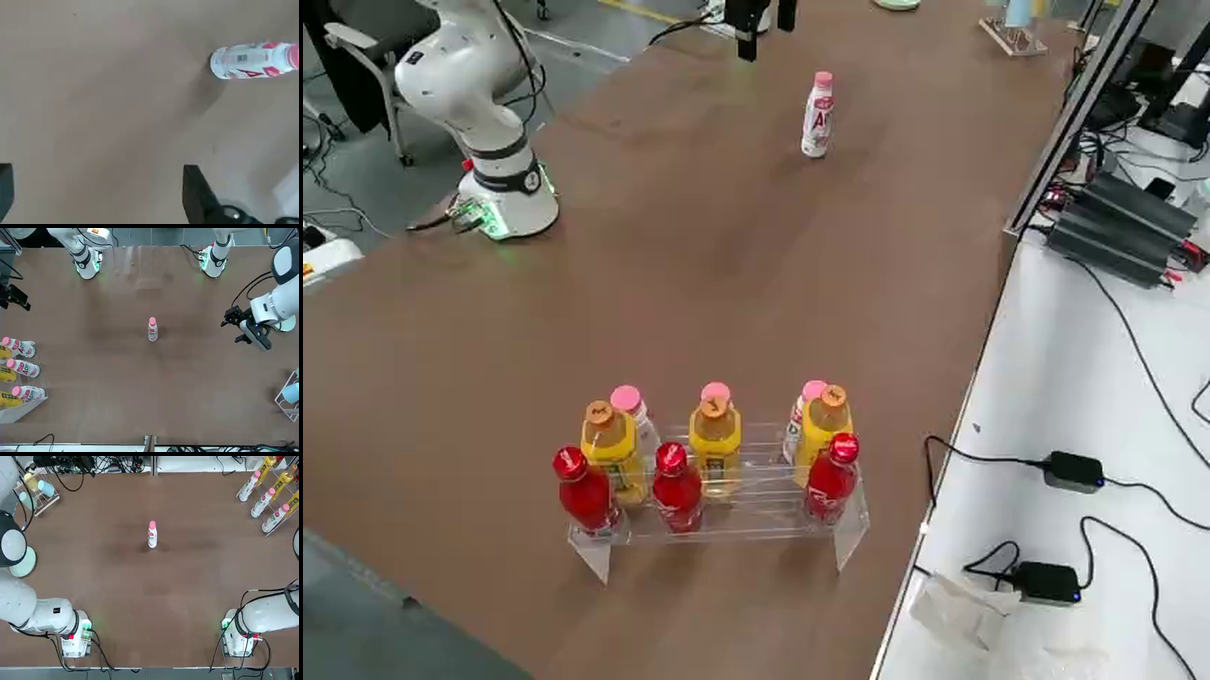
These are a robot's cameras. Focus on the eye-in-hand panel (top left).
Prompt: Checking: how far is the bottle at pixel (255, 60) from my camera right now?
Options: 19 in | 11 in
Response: 19 in

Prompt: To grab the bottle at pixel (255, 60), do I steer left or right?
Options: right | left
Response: right

